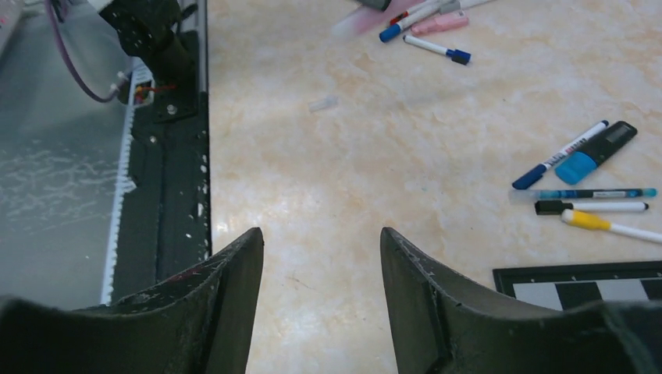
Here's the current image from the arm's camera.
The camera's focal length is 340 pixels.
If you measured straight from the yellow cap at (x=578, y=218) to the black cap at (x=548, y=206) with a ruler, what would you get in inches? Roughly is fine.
Roughly 1 in.
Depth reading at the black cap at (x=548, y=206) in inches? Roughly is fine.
Its depth is about 14 in.
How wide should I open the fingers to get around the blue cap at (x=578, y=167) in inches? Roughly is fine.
Maybe 1 in.
